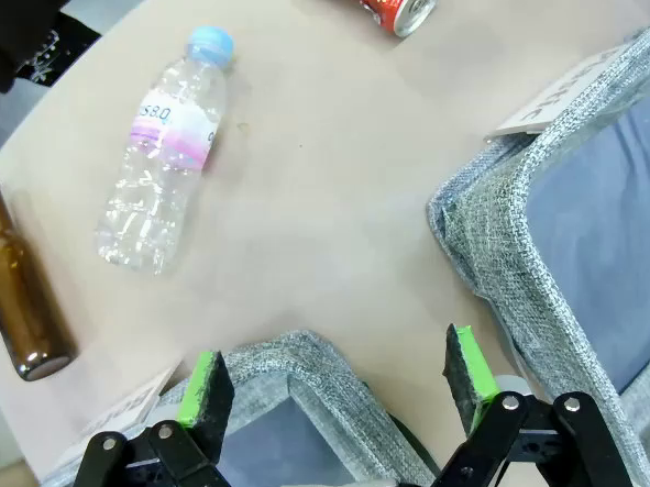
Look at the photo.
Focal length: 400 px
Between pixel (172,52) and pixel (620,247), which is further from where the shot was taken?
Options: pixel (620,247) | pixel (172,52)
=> pixel (172,52)
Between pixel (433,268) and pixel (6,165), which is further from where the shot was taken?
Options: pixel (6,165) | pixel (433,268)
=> pixel (6,165)
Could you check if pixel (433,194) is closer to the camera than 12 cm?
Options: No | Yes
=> No
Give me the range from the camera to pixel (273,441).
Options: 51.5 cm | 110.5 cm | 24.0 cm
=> 24.0 cm
